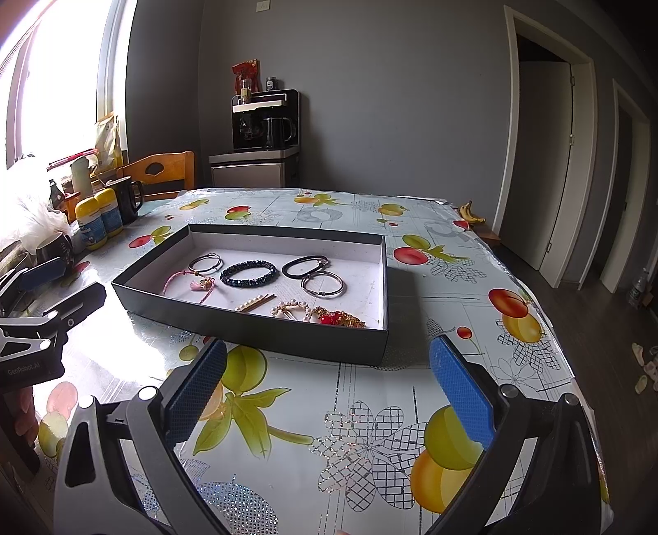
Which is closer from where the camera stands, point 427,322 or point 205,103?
point 427,322

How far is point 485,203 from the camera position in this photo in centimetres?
132.9

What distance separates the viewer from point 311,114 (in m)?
1.238

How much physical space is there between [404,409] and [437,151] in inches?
57.41

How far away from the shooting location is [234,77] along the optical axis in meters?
1.144

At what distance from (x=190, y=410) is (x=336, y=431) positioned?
0.360ft

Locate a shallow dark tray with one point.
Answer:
[263,329]

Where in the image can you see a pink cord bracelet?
[187,284]

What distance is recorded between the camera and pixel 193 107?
1.224 m

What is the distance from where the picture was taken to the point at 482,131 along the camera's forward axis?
1.113 metres

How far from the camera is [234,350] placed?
20.3 centimetres

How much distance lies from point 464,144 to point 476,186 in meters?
0.271

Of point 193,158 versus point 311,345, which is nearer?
point 311,345

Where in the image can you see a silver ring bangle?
(323, 284)

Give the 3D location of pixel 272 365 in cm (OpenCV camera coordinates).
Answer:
(-4.3, 7.7, 19.1)

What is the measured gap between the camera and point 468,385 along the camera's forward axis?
0.220 ft

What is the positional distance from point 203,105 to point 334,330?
5.713 ft

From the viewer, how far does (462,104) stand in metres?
1.059

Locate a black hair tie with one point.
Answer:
(304, 266)

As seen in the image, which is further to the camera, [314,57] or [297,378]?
[314,57]

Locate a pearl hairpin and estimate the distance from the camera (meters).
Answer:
[255, 303], 0.249 meters

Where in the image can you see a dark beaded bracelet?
[248,273]

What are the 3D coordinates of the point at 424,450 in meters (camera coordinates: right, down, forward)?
(0.064, 0.118, 0.125)
